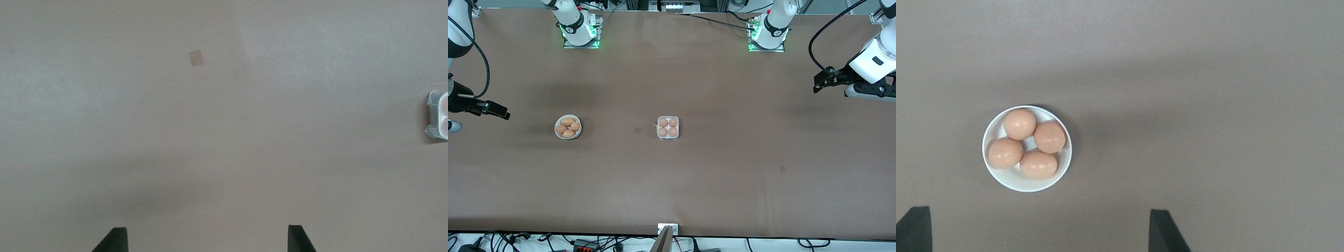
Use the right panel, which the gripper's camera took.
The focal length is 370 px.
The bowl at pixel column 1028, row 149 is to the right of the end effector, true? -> No
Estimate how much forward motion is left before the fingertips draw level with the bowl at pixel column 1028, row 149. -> 34.6 centimetres
